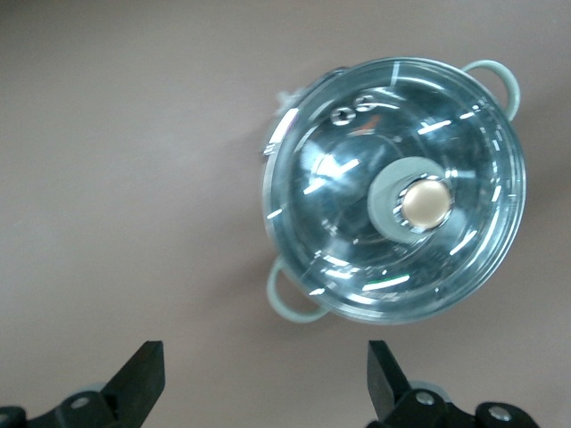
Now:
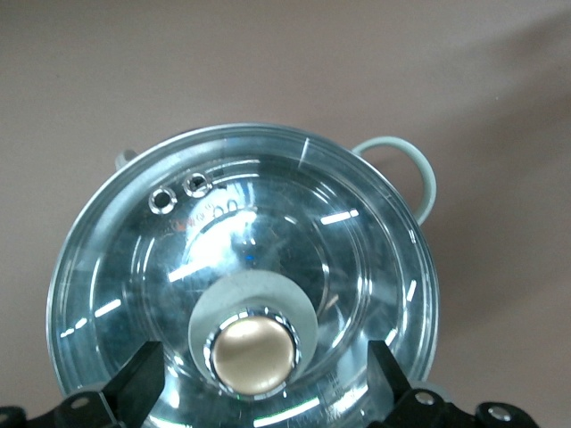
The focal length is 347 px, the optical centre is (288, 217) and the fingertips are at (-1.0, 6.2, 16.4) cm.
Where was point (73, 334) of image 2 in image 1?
[281, 213]
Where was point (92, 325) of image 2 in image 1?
[292, 207]
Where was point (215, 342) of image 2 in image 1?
[402, 200]
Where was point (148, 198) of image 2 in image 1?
[330, 115]
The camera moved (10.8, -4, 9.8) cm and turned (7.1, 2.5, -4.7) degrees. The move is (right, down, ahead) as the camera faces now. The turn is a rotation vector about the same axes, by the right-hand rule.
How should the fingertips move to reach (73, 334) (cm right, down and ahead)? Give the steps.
Same point in image 1: (281, 213)
Lens distortion: small
With the camera's turn undone = (281, 213) rotated by (-7.1, -2.5, 4.7) degrees = (264, 255)
Parallax in x = 264 - 73 = 191 px
Pixels from centre = 264 - 288 = -24 px
Depth = (focal length * move right - pixels from centre * move ahead) / parallax = (347 * 10.8 - (-24) * 9.8) / 191 = (3747.6 - (-235.2)) / 191 = 3982.8 / 191 = 20.9 cm
Right of the camera = (x - centre x) * depth / focal length = (73 - 288) * 20.9 / 347 = -12.9 cm
Down from the camera = (y - centre y) * depth / focal length = (334 - 217) * 20.9 / 347 = 7.0 cm
From the fingertips = (right, down, depth) - fingertips = (-12.9, 7.0, 20.9) - (-1.0, 6.2, 16.4) = (-11.9, 0.8, 4.5) cm
Would closing now pinch that exact spot? no
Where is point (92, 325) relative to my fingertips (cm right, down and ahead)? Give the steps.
Same point in image 1: (292, 207)
Lens distortion: small
With the camera's turn undone = (292, 207) rotated by (-7.1, -2.5, 4.7) degrees = (276, 250)
Parallax in x = 276 - 92 = 184 px
Pixels from centre = 276 - 288 = -12 px
Depth = (focal length * move right - pixels from centre * move ahead) / parallax = (347 * 10.8 - (-12) * 9.8) / 184 = (3747.6 - (-117.6)) / 184 = 3865.2 / 184 = 21.0 cm
Right of the camera ~ -12.0 cm
Down from the camera ~ 6.6 cm
From the fingertips = (right, down, depth) - fingertips = (-12.0, 6.6, 21.0) - (-1.0, 6.2, 16.4) = (-11.0, 0.4, 4.6) cm
Would closing now pinch that exact spot? no
